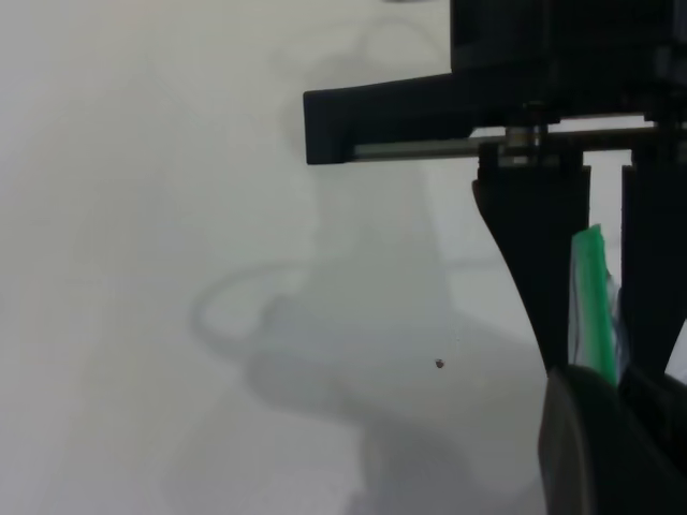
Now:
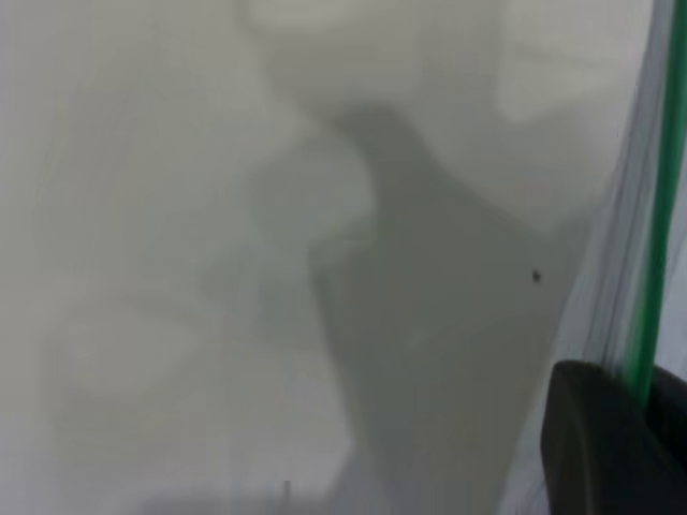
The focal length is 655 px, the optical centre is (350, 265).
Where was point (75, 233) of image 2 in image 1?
[8, 413]
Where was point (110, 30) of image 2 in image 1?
[25, 216]
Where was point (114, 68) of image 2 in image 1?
[32, 251]
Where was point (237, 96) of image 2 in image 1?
[146, 258]
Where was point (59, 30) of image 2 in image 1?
out of view
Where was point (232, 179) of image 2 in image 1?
[147, 338]
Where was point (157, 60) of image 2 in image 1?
[70, 237]
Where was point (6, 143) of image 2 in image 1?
out of view
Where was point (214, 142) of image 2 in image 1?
[128, 305]
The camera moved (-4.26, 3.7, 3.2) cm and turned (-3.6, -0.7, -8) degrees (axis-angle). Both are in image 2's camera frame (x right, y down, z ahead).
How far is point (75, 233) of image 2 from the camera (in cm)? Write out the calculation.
Match in image 1: (8, 413)
Lens distortion: small
With the camera's turn undone = (8, 413) rotated by (3.6, 0.7, 8) degrees = (7, 322)
Shift in y = 322 - 233 = 89 px
Pixels from centre = 322 - 265 = 57 px
Depth = (focal length · move down - pixels from centre · move ahead) / shift = (655 · 3.7 - 57 · 3.2) / 89 = (2423.5 - 182.4) / 89 = 2241.1 / 89 = 25.2 cm
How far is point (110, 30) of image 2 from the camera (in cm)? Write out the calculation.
Match in image 1: (25, 216)
Lens distortion: small
With the camera's turn undone = (25, 216) rotated by (3.6, 0.7, 8) degrees = (45, 130)
Shift in y = 130 - 30 = 100 px
Pixels from centre = 130 - 265 = -135 px
Depth = (focal length · move down - pixels from centre · move ahead) / shift = (655 · 3.7 - (-135) · 3.2) / 100 = (2423.5 - (-432)) / 100 = 2855.5 / 100 = 28.6 cm
